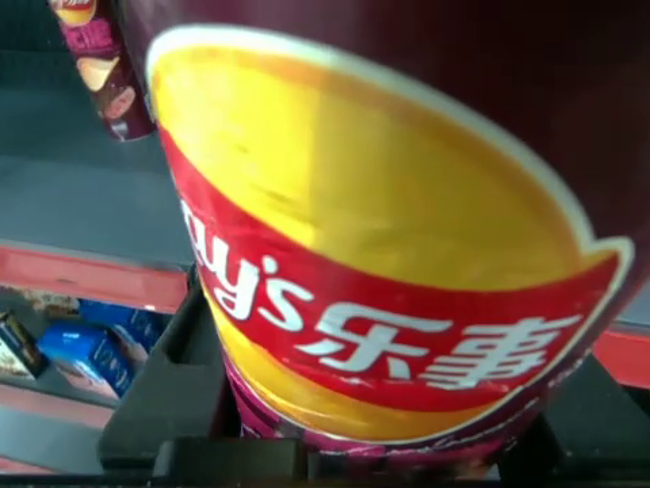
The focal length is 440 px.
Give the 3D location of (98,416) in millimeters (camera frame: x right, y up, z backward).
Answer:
(-379, -289, -737)

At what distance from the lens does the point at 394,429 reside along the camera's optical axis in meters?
0.07

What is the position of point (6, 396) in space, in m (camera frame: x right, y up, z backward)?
(-0.569, -0.272, -0.786)

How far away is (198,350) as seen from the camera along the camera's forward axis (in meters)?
0.09

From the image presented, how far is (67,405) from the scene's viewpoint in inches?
29.63

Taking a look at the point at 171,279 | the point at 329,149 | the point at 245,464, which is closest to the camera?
the point at 329,149

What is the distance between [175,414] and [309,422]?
24 mm

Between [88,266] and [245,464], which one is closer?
[245,464]

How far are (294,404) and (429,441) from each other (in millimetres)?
22

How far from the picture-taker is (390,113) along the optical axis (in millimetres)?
38

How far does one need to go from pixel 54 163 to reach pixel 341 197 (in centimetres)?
59.2

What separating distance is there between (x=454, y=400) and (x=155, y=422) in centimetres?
4.9

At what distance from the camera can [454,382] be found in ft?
0.20

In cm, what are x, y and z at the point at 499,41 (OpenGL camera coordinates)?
(1.4, 1.6, -3.5)

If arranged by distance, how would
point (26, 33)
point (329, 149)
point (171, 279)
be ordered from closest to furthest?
1. point (329, 149)
2. point (171, 279)
3. point (26, 33)

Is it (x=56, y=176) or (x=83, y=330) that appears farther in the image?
(x=83, y=330)

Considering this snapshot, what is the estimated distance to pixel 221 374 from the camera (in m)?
0.08

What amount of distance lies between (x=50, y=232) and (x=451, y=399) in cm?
48.7

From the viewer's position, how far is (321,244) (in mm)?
48

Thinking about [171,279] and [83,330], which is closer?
[171,279]

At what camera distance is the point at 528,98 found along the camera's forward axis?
0.119 feet

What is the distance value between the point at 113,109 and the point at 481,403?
22.15 inches

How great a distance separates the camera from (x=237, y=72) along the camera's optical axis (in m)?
0.04
